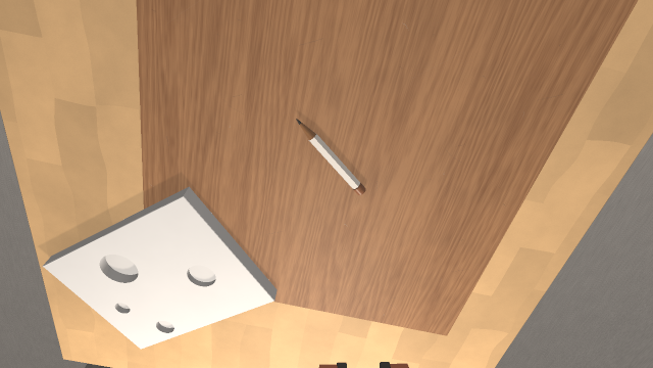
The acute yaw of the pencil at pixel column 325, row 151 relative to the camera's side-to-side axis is 51 degrees.
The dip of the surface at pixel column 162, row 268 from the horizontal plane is 0 degrees.
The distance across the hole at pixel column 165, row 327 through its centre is 2.3 cm.
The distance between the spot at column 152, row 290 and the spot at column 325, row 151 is 27.0 cm.
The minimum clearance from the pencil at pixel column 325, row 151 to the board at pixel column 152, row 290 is 13.4 cm.
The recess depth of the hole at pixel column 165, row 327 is 0.8 cm.
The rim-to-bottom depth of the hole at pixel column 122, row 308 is 0.7 cm.
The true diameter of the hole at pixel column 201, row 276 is 3.2 cm.
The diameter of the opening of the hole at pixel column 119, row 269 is 4.3 cm.
